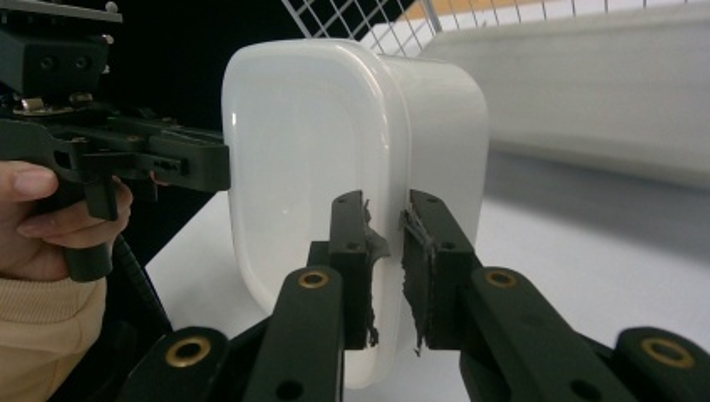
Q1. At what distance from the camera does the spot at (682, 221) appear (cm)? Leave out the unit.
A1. 19.2

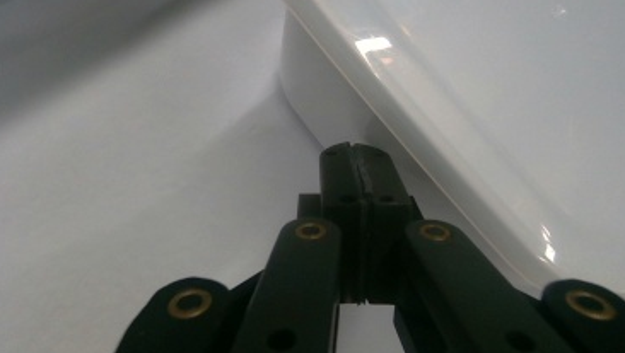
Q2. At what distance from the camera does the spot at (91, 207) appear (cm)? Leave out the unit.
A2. 12.1

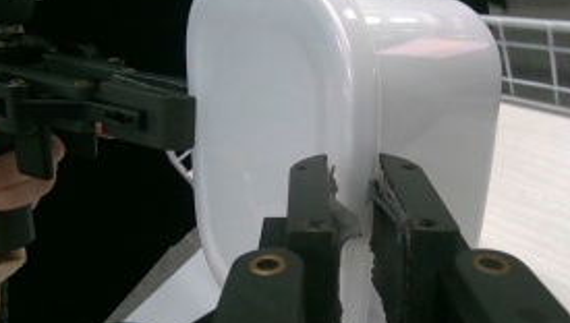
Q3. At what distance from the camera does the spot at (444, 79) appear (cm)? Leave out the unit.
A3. 16.0

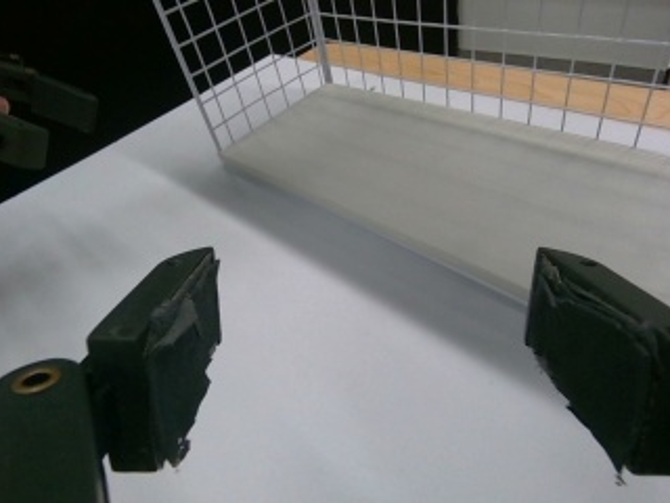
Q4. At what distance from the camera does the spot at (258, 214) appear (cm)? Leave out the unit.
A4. 37.1

